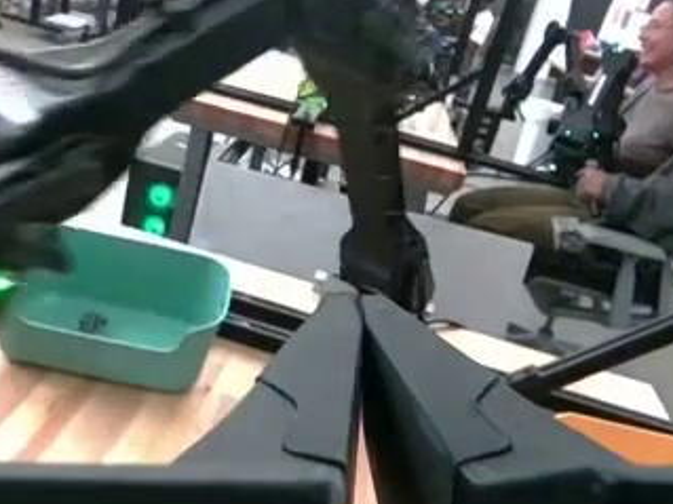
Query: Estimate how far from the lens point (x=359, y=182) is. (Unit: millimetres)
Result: I'd estimate 566 mm.
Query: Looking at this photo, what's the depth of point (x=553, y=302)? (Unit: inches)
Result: 75.1 in, roughly.
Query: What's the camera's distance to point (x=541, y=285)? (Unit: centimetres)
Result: Around 189.9 cm.
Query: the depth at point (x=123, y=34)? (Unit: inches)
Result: Approximately 13.0 in.
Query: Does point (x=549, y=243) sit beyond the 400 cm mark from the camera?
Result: no
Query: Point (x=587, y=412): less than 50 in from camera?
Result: yes
